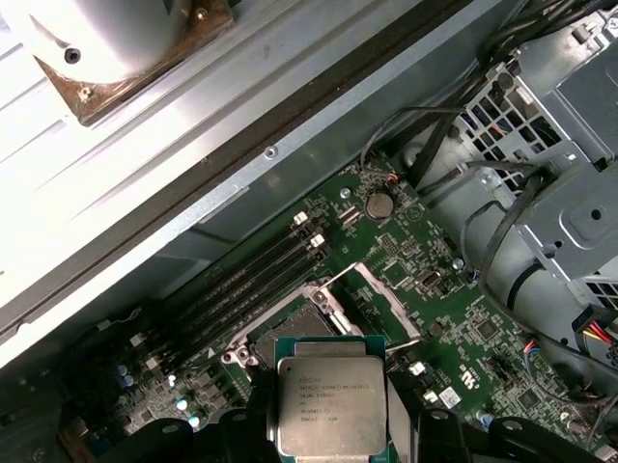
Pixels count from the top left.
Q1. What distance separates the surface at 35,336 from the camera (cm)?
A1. 14.5 centimetres

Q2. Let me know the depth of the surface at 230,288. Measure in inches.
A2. 11.5 inches

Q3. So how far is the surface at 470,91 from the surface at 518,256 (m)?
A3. 0.132 metres

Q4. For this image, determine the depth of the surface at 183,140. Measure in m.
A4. 0.321 metres

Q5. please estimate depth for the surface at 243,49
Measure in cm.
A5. 32.7 centimetres

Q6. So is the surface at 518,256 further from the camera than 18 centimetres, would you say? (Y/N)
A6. Y

